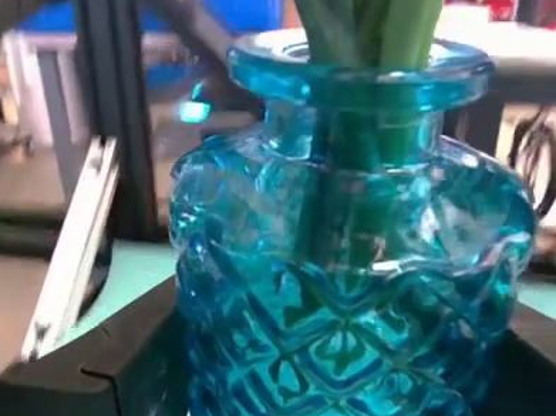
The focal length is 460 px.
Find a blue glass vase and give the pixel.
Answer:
(346, 294)

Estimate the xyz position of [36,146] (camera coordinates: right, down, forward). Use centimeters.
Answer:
(-171.0, -43.3, 325.2)

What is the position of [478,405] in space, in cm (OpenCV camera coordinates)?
(3.6, 3.5, 8.2)

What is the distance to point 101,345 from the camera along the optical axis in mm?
67

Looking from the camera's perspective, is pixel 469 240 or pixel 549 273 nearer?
pixel 469 240

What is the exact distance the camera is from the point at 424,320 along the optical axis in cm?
6.6

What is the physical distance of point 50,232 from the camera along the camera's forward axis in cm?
40.2

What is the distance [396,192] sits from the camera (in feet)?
0.218

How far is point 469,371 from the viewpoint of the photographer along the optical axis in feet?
0.241

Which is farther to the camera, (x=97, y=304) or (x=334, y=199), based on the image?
(x=97, y=304)

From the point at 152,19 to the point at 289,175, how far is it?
0.262 meters

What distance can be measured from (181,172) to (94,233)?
24.6 centimetres

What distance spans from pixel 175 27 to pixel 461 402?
273mm

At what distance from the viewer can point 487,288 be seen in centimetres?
6.8

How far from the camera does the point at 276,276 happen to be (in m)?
0.066

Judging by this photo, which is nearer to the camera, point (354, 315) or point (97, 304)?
point (354, 315)

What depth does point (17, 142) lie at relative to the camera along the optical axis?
126.76 inches

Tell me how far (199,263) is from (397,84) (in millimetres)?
39
